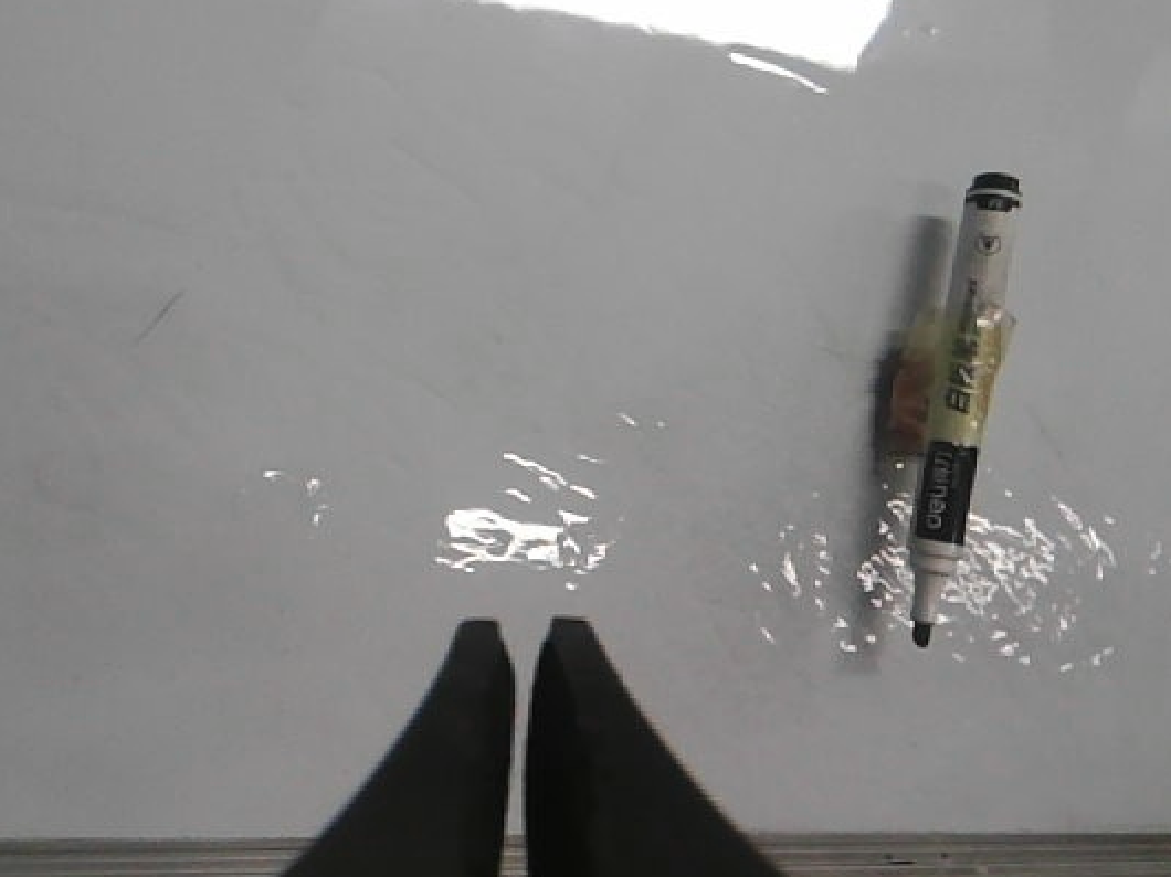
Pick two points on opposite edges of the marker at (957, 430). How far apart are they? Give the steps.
Physical size ~ 13.6 cm
Edges: (920, 646), (1002, 176)
Size in pixels = sqrt((1002 - 920)**2 + (646 - 176)**2) = 477 px
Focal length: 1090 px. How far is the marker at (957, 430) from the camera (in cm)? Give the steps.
Distance = focal length * physical size / size in pixels = 1090 * 13.6 / 477 = 31.1 cm
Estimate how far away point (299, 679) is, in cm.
27.9
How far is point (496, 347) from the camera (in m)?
0.296
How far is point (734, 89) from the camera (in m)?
0.319
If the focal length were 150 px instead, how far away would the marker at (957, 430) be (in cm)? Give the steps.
Distance = focal length * physical size / size in pixels = 150 * 13.6 / 477 = 4.3 cm
